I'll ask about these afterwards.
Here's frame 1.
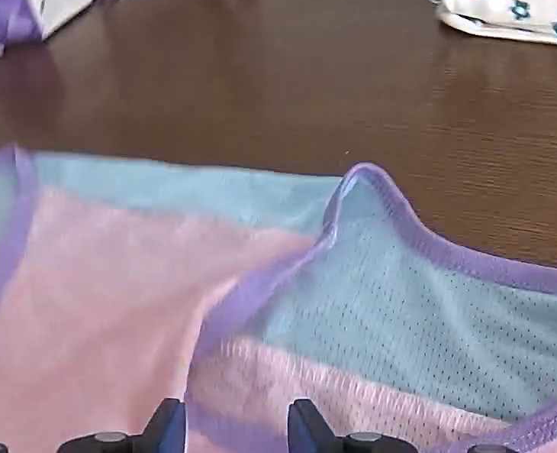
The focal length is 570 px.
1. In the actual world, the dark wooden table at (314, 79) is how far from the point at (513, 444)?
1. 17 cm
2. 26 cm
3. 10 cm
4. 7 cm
2
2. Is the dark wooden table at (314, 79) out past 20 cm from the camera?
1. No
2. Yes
2
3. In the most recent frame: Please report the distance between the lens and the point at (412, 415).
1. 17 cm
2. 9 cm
1
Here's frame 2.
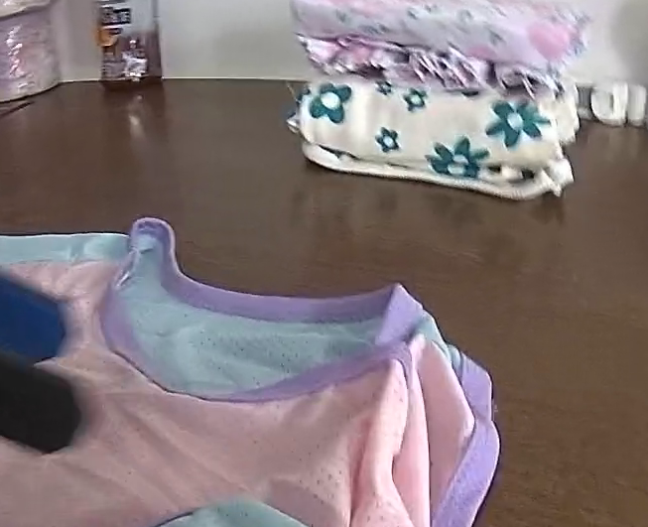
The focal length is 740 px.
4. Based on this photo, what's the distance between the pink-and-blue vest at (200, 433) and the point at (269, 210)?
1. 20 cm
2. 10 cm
1
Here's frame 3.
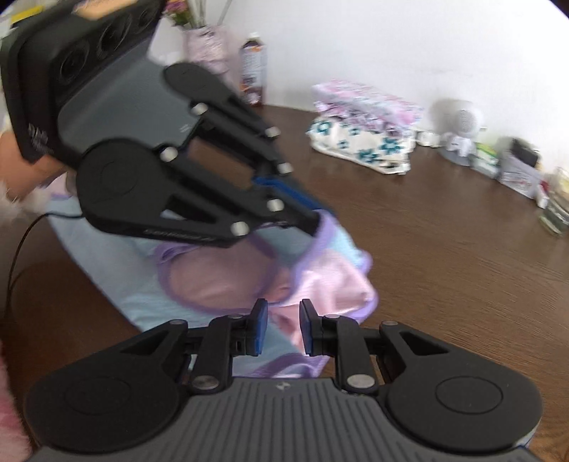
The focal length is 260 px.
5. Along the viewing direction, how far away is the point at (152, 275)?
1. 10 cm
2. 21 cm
2
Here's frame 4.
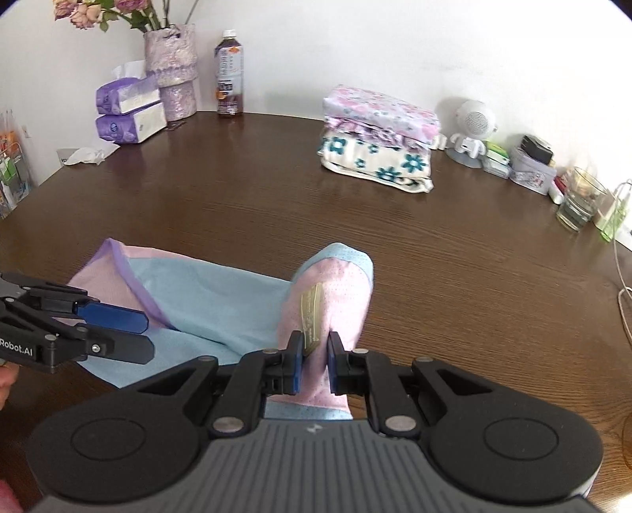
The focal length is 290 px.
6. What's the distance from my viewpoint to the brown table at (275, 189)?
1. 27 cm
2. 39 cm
2
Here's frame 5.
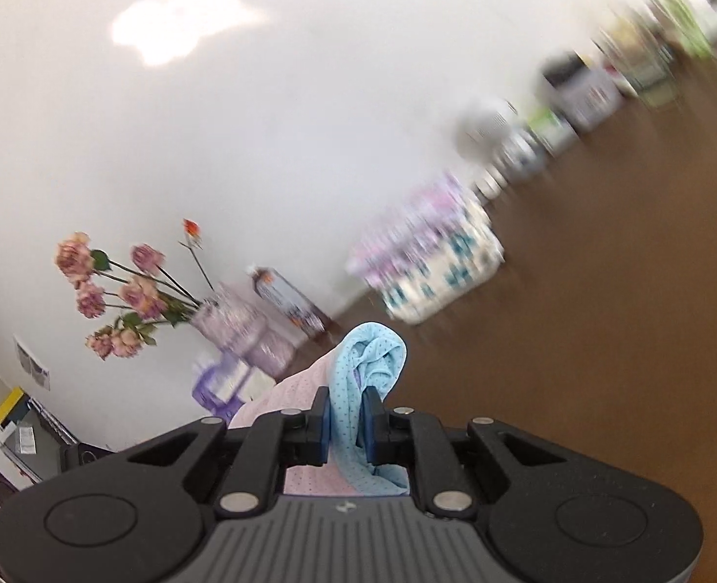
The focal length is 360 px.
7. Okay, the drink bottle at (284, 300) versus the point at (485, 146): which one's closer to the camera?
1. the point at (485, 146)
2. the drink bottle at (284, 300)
1
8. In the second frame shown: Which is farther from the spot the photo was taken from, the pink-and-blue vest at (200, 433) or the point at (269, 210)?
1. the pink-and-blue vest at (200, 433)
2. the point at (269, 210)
2
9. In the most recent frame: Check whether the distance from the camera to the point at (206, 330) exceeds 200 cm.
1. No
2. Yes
1
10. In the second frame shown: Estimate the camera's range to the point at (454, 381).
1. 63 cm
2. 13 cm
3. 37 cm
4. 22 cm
4
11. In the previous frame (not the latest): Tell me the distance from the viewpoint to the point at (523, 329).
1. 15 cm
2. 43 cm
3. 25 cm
3
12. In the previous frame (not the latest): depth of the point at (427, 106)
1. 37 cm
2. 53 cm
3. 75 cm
2
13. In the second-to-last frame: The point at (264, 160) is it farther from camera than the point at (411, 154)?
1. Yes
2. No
1
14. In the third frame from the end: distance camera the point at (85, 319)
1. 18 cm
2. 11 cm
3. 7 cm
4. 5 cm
1
